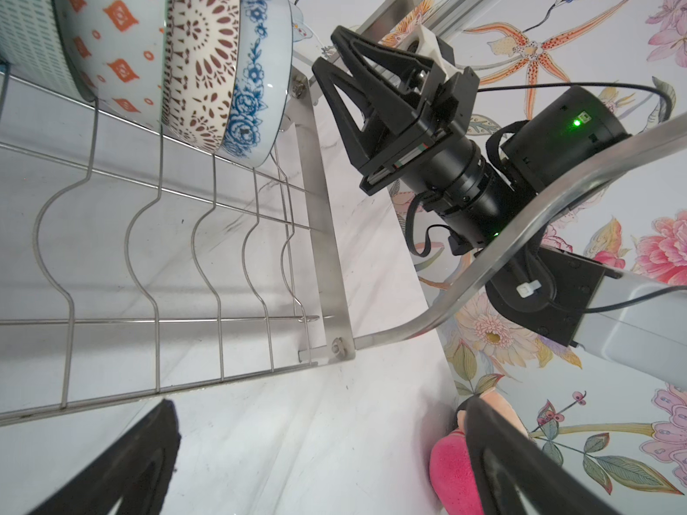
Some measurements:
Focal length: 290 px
Along the viewing direction, how far away is point (2, 282)?
Options: 144 mm | 91 mm
-> 144 mm
Work out how much farther point (233, 483) lies from the camera than point (630, 151) does.
Options: 58 mm | 34 mm
-> 58 mm
What's the range from the camera to point (131, 436)?
Options: 73 mm | 141 mm
-> 73 mm
Quick sanity check: point (376, 235) more than 1000 mm out from the camera?
Options: No | Yes
-> No
i need the depth for point (611, 196)
Options: 1542 mm | 452 mm | 1024 mm | 680 mm
-> 452 mm
Distance of point (36, 182) from the lens?
Options: 44 mm | 165 mm | 86 mm
-> 165 mm
